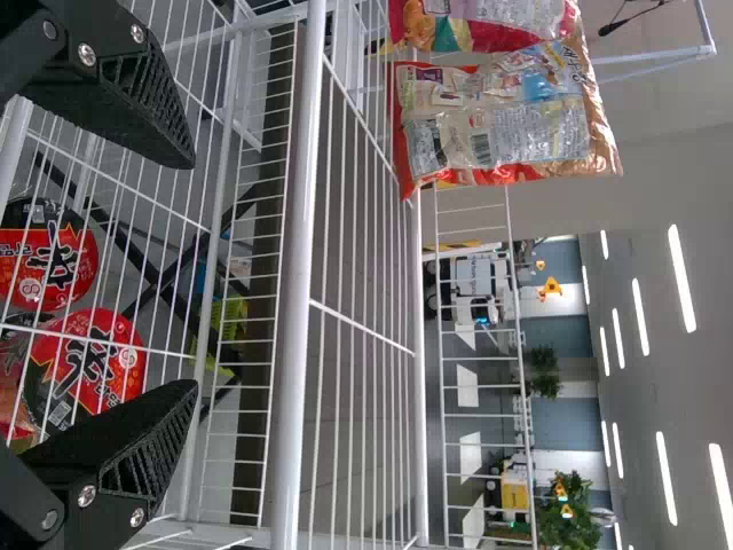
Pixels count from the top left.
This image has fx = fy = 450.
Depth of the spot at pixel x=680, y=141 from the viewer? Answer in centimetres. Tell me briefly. The depth of the spot at pixel x=680, y=141 is 140 cm.
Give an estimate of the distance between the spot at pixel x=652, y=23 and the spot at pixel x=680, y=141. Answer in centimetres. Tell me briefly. The spot at pixel x=652, y=23 and the spot at pixel x=680, y=141 are 43 cm apart.
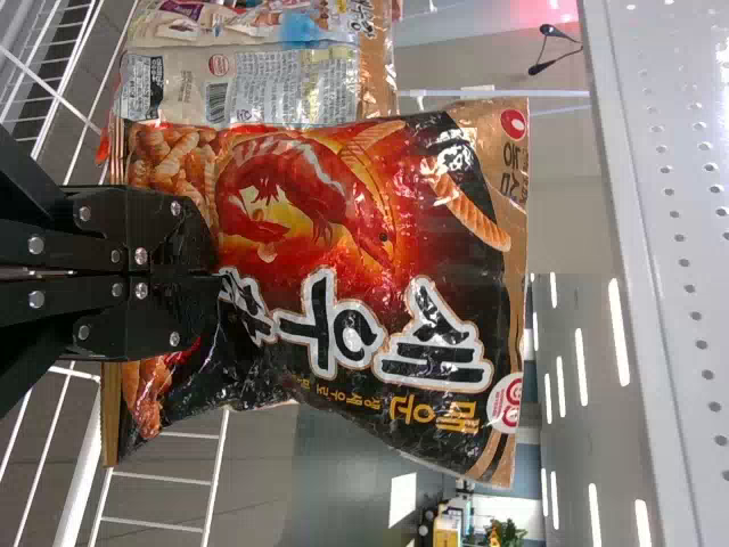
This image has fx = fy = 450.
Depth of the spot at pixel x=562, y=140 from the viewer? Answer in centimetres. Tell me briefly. The depth of the spot at pixel x=562, y=140 is 139 cm.
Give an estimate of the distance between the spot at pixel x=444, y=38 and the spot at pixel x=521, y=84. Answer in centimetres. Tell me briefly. The spot at pixel x=444, y=38 and the spot at pixel x=521, y=84 are 40 cm apart.
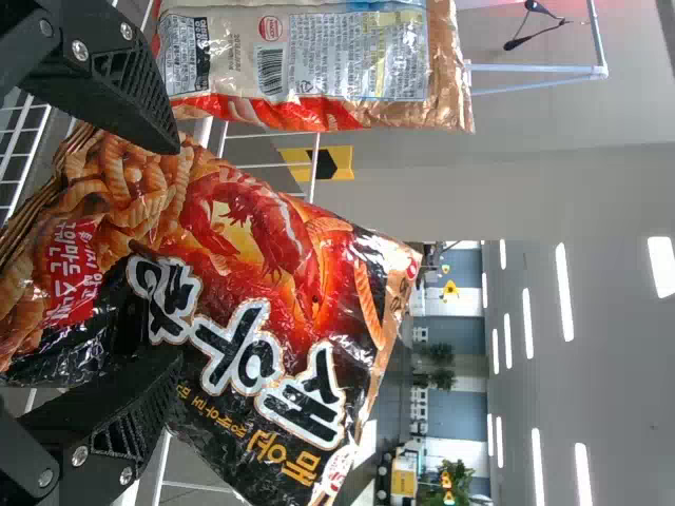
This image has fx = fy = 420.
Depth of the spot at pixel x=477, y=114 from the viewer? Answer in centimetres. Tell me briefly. The depth of the spot at pixel x=477, y=114 is 140 cm.
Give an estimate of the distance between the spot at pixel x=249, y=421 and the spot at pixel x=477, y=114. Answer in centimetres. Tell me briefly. The spot at pixel x=249, y=421 and the spot at pixel x=477, y=114 are 142 cm apart.
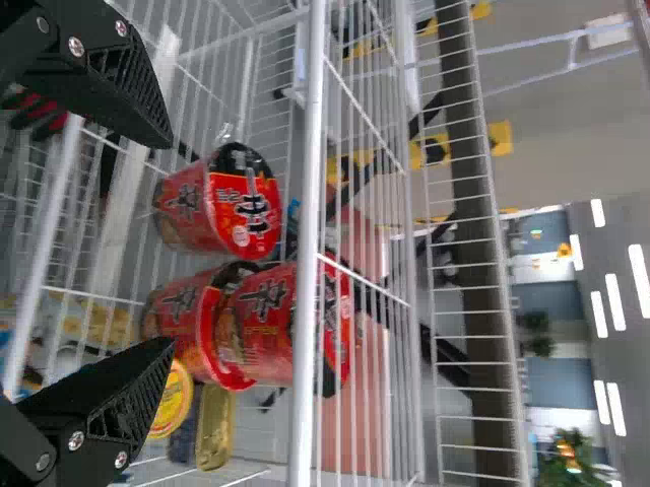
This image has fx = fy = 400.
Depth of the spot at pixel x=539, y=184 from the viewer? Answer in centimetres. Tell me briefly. The depth of the spot at pixel x=539, y=184 is 174 cm.
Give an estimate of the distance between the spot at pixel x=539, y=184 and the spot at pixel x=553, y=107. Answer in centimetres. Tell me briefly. The spot at pixel x=539, y=184 and the spot at pixel x=553, y=107 are 40 cm apart.
